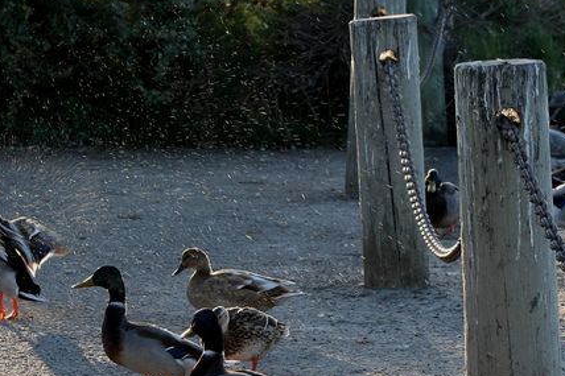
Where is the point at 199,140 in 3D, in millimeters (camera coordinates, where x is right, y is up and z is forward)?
(-733, 422, 14903)

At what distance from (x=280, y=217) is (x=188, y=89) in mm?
3495

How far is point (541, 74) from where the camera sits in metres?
6.09

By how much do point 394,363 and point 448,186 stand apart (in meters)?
3.59

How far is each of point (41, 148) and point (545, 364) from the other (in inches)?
356

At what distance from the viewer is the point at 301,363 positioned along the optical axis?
7679 millimetres

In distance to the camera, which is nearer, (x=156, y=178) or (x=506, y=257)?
(x=506, y=257)

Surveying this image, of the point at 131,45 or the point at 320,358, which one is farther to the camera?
the point at 131,45

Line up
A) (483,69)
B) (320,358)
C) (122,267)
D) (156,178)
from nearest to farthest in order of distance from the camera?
(483,69)
(320,358)
(122,267)
(156,178)

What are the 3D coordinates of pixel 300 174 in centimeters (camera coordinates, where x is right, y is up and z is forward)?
(14, 11, 1351)

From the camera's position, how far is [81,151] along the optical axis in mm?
14612

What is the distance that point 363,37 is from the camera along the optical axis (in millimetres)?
9051

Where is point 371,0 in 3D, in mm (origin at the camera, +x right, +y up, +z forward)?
(581, 1222, 10966)

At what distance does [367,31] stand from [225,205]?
3240 mm

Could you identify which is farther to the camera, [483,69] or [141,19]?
[141,19]

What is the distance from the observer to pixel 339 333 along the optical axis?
27.1 feet

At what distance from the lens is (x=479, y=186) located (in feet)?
20.2

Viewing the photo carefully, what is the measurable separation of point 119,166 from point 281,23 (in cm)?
248

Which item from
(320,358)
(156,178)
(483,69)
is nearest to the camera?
(483,69)

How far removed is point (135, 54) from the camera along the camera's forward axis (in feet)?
48.2

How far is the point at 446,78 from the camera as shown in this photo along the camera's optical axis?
51.6 feet

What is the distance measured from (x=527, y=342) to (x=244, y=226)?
17.1 ft

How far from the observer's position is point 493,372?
620 cm
